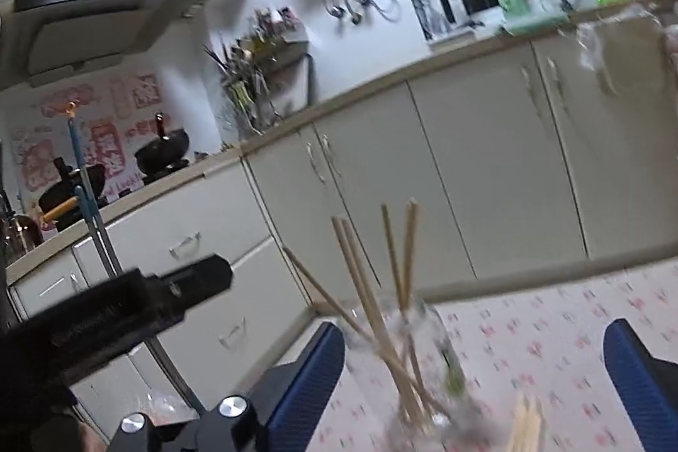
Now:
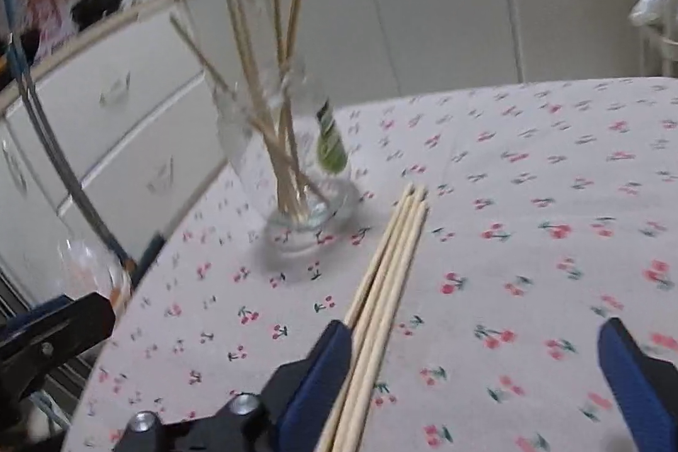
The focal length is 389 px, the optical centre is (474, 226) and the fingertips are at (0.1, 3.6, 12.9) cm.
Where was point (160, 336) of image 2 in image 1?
out of view
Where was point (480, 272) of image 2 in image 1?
out of view
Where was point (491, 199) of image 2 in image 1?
[599, 405]
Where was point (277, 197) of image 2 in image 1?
[397, 407]
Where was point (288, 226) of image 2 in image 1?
[411, 435]
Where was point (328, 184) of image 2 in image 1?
[450, 402]
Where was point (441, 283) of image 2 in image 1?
out of view
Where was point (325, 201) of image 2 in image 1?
[447, 415]
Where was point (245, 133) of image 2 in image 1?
[362, 351]
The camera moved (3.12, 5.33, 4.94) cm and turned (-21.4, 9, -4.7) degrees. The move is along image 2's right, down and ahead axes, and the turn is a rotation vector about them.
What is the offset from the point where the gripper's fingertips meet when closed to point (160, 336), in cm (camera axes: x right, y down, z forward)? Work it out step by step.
Same point in image 1: out of view, so can't triangulate
Depth ≈ 20.5 cm
Right of the camera ≈ -22.9 cm
Down from the camera ≈ 8.0 cm
From the fingertips = (right, down, depth) - fingertips = (-22.9, 8.0, 20.5) - (0.1, 3.6, 12.9) = (-23.0, 4.4, 7.6) cm
Between the fingers? no
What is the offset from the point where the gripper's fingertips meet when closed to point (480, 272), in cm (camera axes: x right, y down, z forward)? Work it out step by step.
Same point in image 1: out of view, so can't triangulate
Depth ≈ 21.5 cm
Right of the camera = (x - centre x) × depth / focal length = (480 - 474) × 21.5 / 389 = 0.3 cm
Down from the camera = (y - centre y) × depth / focal length = (272 - 226) × 21.5 / 389 = 2.5 cm
From the fingertips = (right, down, depth) - fingertips = (0.3, 2.5, 21.5) - (0.1, 3.6, 12.9) = (0.2, -1.1, 8.6) cm
Between the fingers? no
